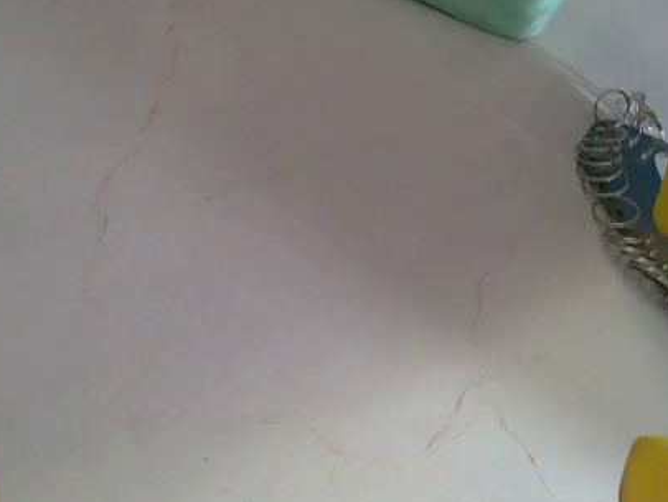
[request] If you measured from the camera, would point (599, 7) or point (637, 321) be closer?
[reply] point (637, 321)
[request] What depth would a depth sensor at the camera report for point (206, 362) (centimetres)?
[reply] roughly 23 cm
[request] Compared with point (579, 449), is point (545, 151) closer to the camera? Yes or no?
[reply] no
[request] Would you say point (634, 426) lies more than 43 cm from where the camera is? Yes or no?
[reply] no
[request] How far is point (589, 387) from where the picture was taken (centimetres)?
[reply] roughly 29 cm
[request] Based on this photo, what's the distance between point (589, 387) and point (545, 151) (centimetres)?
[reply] roughly 14 cm
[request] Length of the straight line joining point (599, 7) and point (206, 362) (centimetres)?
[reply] roughly 42 cm
